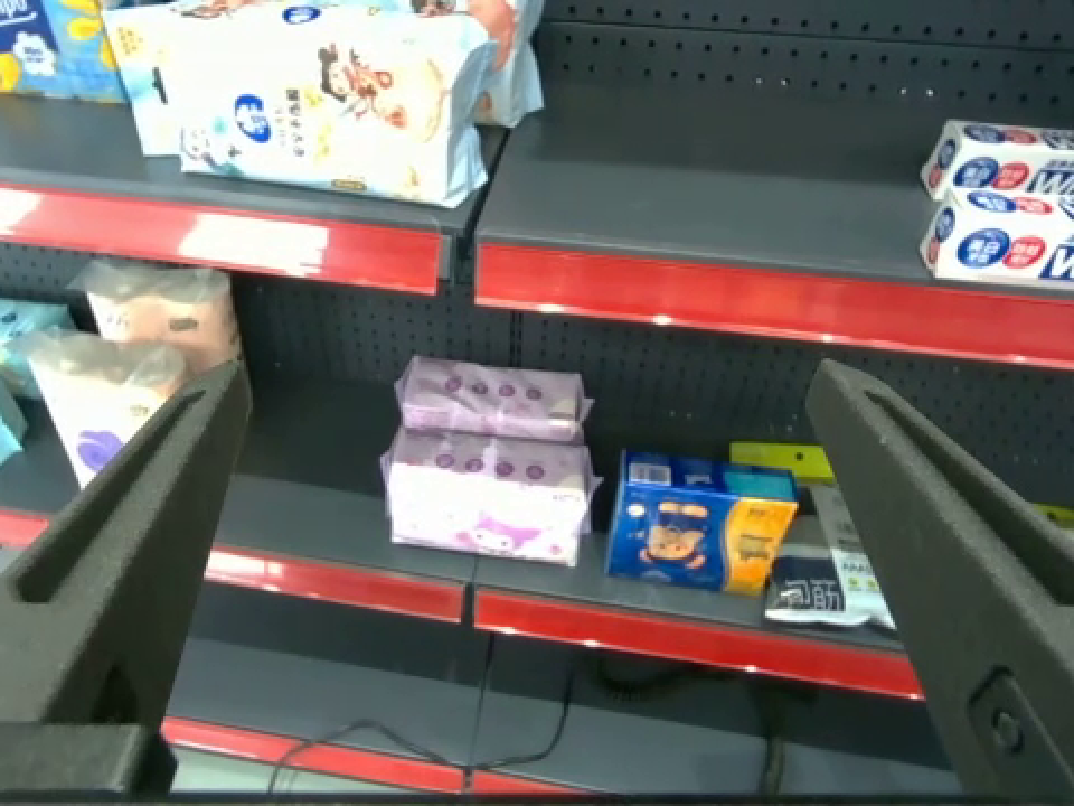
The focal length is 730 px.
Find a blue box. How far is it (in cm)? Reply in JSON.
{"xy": [681, 516], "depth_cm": 69.1}
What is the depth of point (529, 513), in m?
0.728
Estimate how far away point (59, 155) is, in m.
0.524
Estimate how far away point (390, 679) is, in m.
1.031
